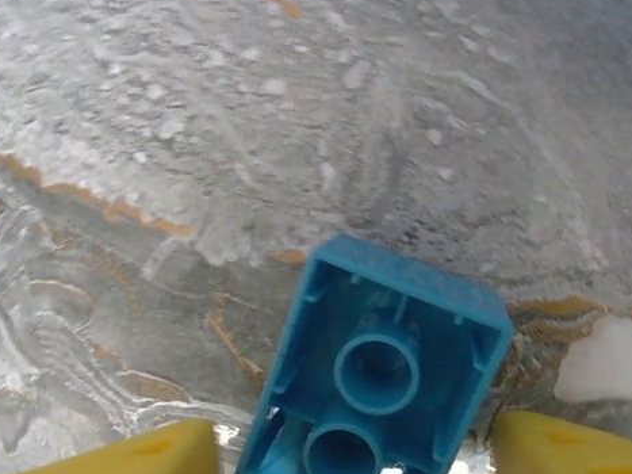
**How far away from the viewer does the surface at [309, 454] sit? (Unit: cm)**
Approximately 8.4 cm.

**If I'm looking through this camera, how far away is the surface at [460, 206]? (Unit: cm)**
Approximately 9.6 cm.

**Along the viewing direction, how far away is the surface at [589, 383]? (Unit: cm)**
Approximately 9.4 cm.

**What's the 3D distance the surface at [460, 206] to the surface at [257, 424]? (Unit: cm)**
Approximately 5.2 cm.

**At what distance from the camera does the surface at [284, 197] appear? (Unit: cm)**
Approximately 10.4 cm.

